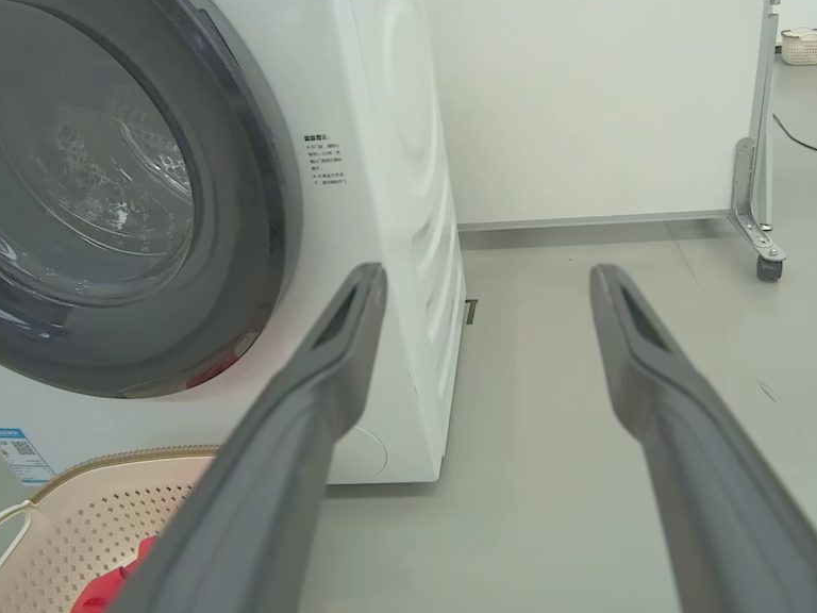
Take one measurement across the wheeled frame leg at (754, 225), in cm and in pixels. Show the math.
Actual size ≈ 25.9 cm
Opposite edges: (735, 154), (769, 281)
Size in pixels = √((769 − 735)² + (281 − 154)²) = 131 px
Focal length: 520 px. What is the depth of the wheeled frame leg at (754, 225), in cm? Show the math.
Distance from the camera = focal length × actual size / size in pixels = 520 × 25.9 / 131 = 102.8 cm
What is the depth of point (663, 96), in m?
0.956
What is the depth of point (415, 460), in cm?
62.0
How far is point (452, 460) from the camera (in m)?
0.706
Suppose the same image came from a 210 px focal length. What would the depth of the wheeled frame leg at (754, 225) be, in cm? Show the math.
Distance from the camera = focal length × actual size / size in pixels = 210 × 25.9 / 131 = 41.5 cm
